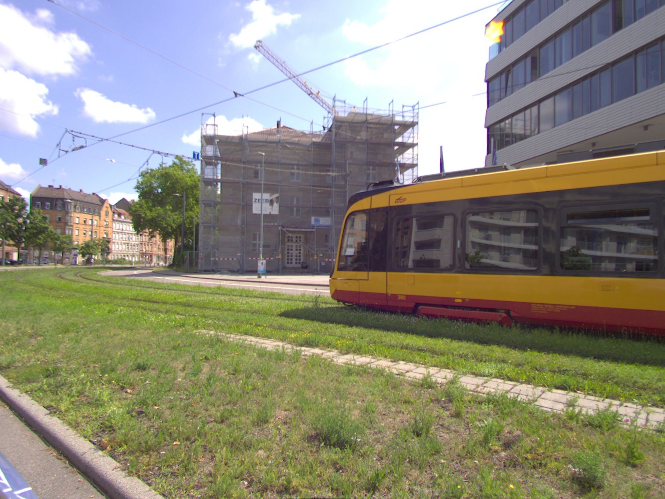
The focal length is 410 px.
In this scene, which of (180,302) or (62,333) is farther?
(180,302)

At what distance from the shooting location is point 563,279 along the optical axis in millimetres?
7805

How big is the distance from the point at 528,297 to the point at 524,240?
2839 millimetres

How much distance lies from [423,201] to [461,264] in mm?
1641

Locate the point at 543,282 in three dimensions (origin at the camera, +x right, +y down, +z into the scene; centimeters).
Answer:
(400, 60, 802)

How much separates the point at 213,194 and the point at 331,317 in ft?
101

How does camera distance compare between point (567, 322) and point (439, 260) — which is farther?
point (439, 260)

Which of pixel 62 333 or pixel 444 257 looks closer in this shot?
pixel 62 333

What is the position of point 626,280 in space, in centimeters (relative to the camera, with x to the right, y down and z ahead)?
(499, 51, 723)

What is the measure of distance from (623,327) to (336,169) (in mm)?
35908

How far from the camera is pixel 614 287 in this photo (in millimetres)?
7311

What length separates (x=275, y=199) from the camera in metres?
38.9

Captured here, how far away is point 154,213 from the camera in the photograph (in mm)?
58877

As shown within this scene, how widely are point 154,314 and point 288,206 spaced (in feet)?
97.5

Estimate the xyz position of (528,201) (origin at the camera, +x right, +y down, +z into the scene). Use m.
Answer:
(3.86, -0.93, 8.36)

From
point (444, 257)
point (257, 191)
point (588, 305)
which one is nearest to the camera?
point (588, 305)

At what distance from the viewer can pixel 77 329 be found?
7881 mm

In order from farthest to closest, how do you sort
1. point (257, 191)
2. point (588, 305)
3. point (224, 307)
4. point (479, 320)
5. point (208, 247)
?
point (257, 191)
point (208, 247)
point (224, 307)
point (479, 320)
point (588, 305)

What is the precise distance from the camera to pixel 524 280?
323 inches

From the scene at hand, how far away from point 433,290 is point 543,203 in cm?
283

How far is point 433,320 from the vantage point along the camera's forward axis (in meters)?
9.34

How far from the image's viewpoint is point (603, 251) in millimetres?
7977

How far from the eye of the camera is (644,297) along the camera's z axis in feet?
23.2
